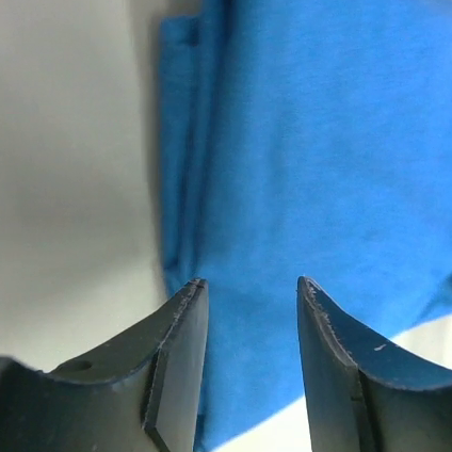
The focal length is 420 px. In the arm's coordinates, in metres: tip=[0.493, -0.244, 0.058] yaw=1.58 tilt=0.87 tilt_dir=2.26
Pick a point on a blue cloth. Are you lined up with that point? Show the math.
Blue cloth: pixel (329, 100)
Where the gripper would land, going straight down: (226, 274)
Gap right in the image ≈ 0.058 m
Gap up in the image ≈ 0.060 m
Image right, in the arm's axes = (cos(yaw), sin(yaw)) = (cos(1.58), sin(1.58)) = (-0.009, 1.000)
Image up, in the arm's axes = (-sin(yaw), cos(yaw)) = (-1.000, -0.009)
Move = gap right × image right + gap up × image up = 0.058 × (-0.009, 1.000) + 0.060 × (-1.000, -0.009) = (-0.061, 0.057) m
Goal = tip + move = (0.493, -0.244) + (-0.061, 0.057) = (0.432, -0.187) m
Distance to move = √((-0.061)² + 0.057²) = 0.083 m
Lined up (within 0.02 m)? 0.083 ≥ 0.02, so no
